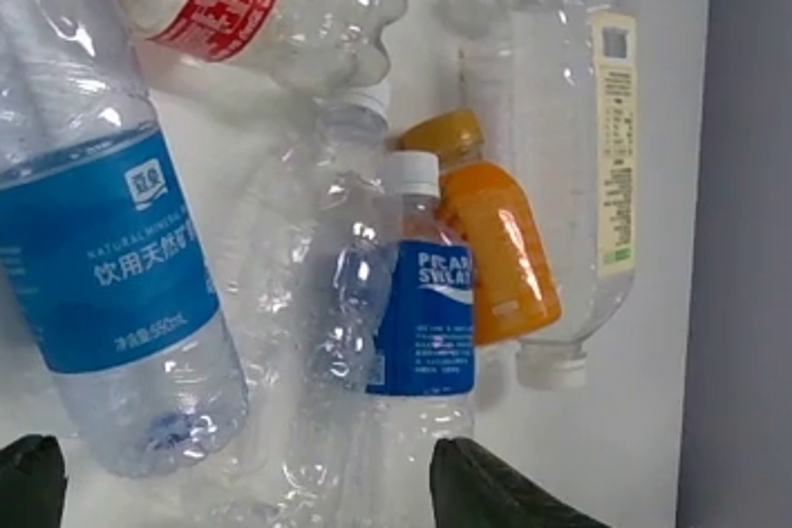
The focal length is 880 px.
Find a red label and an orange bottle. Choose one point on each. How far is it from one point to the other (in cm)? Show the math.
Red label: pixel (231, 3), depth ≈ 30.2 cm
Orange bottle: pixel (484, 204), depth ≈ 42.9 cm
Gap across the image ≈ 12.6 cm
Depth gap = 42.9 - 30.2 = 12.7 cm
Total distance = √(gap across the image² + depth gap²) = √(12.6² + 12.7²) = 17.9 cm
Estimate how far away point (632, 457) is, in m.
0.717
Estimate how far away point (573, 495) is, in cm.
64.3
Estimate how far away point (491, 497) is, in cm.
11.1
